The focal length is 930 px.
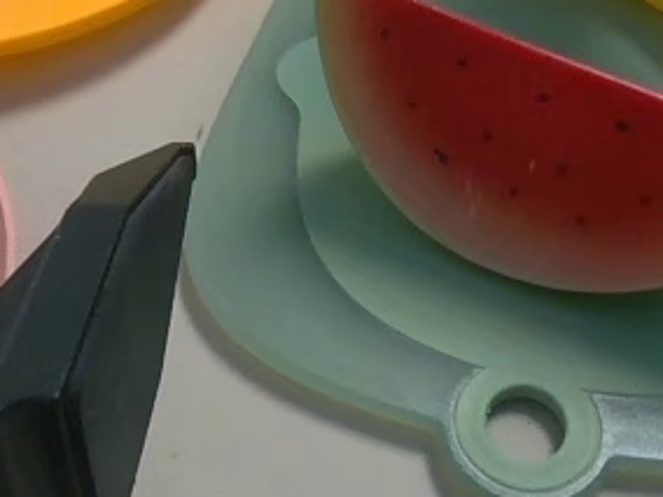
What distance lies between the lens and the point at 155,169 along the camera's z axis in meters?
0.114

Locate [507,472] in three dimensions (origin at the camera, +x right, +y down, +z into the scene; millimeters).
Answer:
(39, 49, 208)

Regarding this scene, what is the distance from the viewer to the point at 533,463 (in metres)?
0.210

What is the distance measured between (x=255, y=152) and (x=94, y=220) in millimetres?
177

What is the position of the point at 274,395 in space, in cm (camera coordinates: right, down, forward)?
(-1.4, 3.5, 23.2)

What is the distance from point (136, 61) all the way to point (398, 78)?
12.3 cm

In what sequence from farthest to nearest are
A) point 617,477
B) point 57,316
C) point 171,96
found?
point 171,96
point 617,477
point 57,316

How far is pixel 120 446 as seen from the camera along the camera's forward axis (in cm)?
9.8

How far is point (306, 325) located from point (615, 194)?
0.274 ft

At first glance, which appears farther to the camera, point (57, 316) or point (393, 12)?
point (393, 12)

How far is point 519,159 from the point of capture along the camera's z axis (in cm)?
21.6

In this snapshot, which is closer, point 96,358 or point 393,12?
point 96,358

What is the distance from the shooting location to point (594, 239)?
216 millimetres

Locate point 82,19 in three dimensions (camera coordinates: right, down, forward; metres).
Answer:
(-0.082, -0.075, 0.300)

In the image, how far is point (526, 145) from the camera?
0.698 feet

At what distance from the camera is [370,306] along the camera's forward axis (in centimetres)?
24.0

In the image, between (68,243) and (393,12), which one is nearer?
(68,243)

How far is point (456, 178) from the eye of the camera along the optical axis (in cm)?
22.7

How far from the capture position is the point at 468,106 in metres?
0.216

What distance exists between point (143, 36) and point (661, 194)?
19.1 cm

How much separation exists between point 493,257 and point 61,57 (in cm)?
16.9

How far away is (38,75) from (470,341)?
174mm

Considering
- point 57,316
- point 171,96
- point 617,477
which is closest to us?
point 57,316
